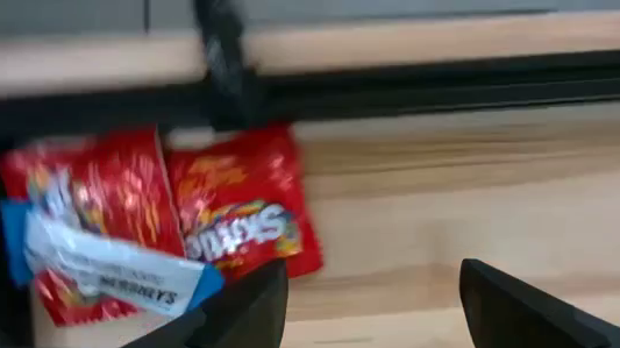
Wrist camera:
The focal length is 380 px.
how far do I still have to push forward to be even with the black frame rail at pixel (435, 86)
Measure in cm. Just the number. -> 8.4
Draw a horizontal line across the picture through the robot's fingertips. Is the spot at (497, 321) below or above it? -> Below
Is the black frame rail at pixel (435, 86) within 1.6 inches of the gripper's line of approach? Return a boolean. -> False
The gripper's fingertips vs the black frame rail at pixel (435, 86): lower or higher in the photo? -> Lower
